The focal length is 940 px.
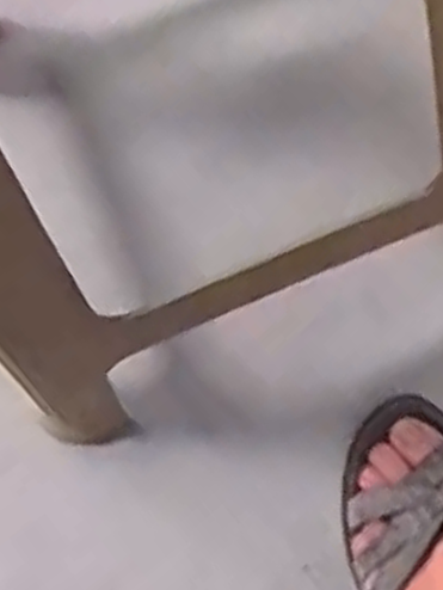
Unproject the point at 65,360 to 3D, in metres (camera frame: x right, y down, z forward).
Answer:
(-0.085, 0.034, 0.546)

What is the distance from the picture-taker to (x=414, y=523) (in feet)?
1.823

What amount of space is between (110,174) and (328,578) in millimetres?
326

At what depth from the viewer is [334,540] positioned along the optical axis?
2.012 feet

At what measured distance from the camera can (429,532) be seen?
0.548 m

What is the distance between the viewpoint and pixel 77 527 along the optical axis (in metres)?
0.660

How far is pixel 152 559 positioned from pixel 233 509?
0.196 feet

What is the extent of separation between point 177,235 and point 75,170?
3.72 inches

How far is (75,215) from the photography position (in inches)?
28.38

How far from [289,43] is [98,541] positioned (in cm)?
37.8

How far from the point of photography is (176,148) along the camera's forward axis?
72.7 centimetres

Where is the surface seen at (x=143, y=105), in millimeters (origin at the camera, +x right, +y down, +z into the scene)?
(-61, -149, 737)

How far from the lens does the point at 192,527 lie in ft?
2.135

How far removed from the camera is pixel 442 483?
1.833 feet

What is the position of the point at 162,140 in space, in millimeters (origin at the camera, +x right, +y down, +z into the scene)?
(-46, -120, 728)

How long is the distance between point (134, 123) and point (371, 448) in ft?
1.015

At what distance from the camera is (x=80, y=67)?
771 mm
